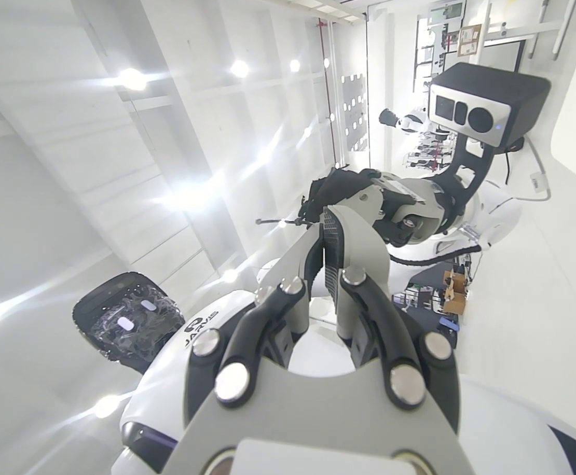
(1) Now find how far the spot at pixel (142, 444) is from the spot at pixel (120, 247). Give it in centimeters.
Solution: 317.3 centimeters
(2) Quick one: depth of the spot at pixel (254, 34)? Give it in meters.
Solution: 4.099 meters
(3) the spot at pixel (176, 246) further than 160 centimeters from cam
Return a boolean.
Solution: true
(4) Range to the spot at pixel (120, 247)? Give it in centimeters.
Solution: 300.4 centimeters
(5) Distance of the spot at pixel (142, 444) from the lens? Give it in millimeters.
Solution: 328 millimeters
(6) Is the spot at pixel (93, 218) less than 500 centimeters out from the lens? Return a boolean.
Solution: true
